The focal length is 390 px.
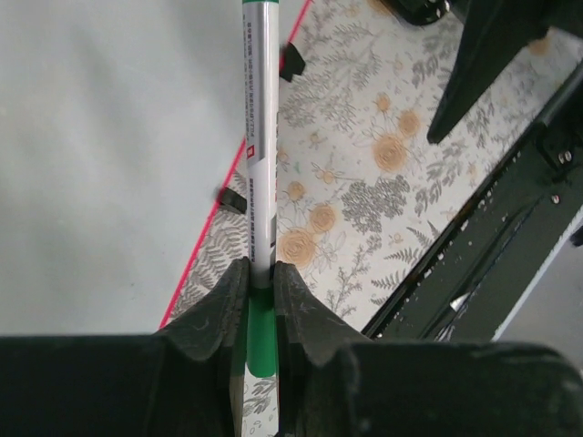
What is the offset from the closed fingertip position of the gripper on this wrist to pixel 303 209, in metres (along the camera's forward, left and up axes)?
(0.247, -0.022, 0.029)

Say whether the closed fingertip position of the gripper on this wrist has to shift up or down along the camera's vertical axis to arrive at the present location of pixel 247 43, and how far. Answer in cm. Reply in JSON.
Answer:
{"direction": "up", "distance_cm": 7.1}

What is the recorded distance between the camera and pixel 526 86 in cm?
49.6

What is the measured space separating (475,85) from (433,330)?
32.4cm

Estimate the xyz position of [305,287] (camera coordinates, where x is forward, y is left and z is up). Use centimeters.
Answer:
(11.3, -0.4, -2.0)

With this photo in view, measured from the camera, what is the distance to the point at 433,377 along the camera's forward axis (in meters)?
0.032

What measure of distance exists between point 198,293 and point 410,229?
0.238 meters

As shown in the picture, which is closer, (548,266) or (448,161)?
(448,161)

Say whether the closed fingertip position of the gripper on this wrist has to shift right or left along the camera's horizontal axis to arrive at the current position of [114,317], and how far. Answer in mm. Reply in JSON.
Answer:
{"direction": "left", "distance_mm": 146}

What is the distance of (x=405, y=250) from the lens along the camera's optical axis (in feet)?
1.429

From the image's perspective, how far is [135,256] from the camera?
13.45 inches

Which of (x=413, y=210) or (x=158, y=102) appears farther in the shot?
(x=413, y=210)

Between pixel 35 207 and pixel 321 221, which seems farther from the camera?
pixel 321 221

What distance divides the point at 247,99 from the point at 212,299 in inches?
2.42

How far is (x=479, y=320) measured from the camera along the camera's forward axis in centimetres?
46.3

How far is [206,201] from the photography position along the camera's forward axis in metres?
0.363

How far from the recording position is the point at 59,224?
32.2 centimetres

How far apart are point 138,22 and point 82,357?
386 millimetres

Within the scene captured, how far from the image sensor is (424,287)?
44.1cm

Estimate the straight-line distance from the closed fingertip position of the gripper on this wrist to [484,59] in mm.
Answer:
138

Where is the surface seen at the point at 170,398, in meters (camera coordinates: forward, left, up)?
(0.041, 0.013, -0.019)

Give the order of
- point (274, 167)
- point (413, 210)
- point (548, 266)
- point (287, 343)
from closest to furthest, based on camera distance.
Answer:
point (287, 343) < point (274, 167) < point (413, 210) < point (548, 266)

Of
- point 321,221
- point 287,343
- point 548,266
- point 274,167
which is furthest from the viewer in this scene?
point 548,266

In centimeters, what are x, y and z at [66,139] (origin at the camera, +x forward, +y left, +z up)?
(32.4, 19.3, 6.7)

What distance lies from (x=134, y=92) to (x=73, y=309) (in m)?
0.198

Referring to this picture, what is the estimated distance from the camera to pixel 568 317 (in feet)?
1.679

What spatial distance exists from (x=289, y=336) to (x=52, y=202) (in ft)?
1.038
